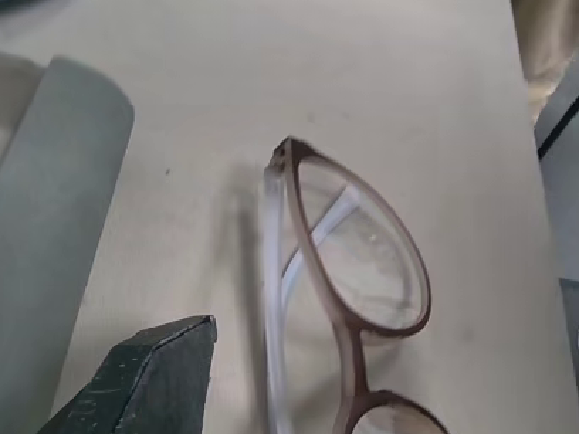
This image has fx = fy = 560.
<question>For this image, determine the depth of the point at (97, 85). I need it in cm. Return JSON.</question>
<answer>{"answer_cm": 16.5}</answer>
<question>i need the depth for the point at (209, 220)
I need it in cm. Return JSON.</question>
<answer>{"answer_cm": 15.4}</answer>
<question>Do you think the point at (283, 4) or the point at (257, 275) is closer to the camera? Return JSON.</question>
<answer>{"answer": "point at (257, 275)"}</answer>
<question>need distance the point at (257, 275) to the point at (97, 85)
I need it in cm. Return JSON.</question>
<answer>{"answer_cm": 7.1}</answer>
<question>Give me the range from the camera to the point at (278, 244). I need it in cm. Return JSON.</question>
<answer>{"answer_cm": 15.1}</answer>
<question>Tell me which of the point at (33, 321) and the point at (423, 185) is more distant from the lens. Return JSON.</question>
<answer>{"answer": "point at (423, 185)"}</answer>
